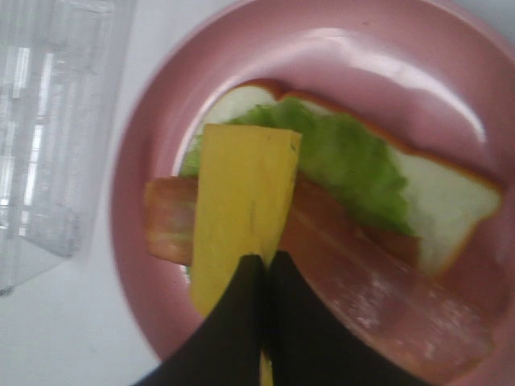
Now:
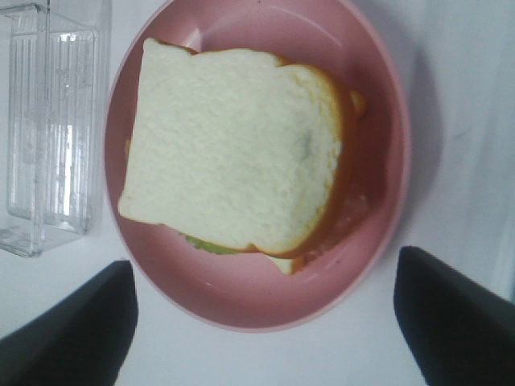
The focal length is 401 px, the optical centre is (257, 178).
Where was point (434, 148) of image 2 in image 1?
out of view
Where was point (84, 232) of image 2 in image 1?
[68, 257]
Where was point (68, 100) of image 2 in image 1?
[62, 85]
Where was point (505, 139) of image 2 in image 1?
out of view
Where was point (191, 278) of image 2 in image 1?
hidden
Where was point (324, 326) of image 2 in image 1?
out of view
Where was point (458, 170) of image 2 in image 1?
out of view
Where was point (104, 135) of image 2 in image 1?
[117, 160]
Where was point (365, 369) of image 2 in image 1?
out of view
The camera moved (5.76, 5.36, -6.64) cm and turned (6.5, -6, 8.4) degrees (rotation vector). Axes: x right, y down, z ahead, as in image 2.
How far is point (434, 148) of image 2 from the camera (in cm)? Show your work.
In image 1: out of view, so can't triangulate
Estimated depth ≈ 20.9 cm
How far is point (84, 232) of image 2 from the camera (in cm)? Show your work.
In image 1: (68, 257)
Lens distortion: small
Corrected for the turn = (68, 257) rotated by (-6.5, 6, -8.4) degrees = (128, 325)
Shift in y = 325 - 232 = 93 px
Pixels from centre = 325 - 178 = 147 px
Depth = (focal length × move down - pixels from centre × move ahead) / shift = (401 × 5.36 - 147 × (-6.64)) / 93 = (2149.36 - (-976.08)) / 93 = 3125.44 / 93 = 33.6 cm
